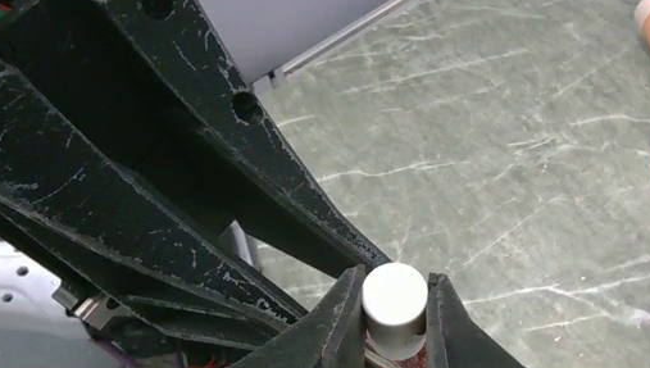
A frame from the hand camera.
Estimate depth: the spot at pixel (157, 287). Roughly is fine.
I'd estimate 17 cm.
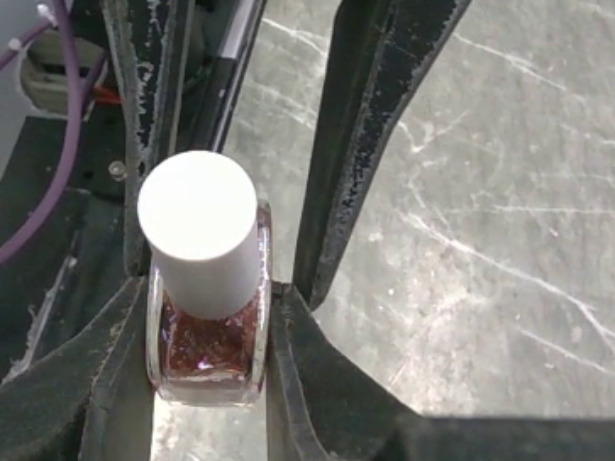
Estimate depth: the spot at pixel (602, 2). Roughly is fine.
I'd estimate 50 cm.
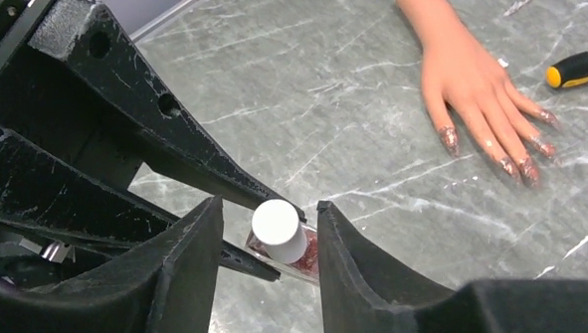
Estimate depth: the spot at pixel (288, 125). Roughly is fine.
I'd estimate 49 cm.
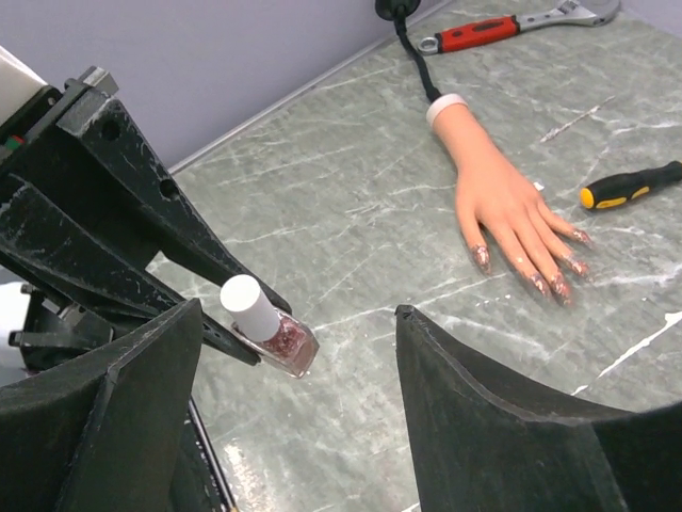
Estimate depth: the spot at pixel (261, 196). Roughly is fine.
I'd estimate 59 cm.
